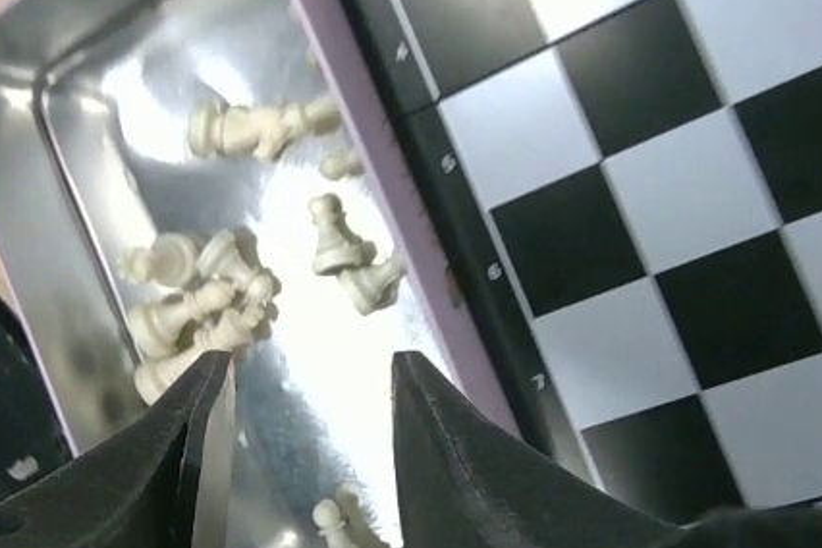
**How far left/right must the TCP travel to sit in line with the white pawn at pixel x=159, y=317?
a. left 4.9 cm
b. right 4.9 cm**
a

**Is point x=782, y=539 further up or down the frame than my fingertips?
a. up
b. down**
b

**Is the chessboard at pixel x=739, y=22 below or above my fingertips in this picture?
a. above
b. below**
a

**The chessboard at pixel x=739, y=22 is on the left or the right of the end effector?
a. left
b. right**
b

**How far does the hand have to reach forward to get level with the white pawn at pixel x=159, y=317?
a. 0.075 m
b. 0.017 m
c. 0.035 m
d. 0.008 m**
a

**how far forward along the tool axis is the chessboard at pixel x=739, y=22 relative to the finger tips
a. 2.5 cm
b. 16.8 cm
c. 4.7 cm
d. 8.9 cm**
d

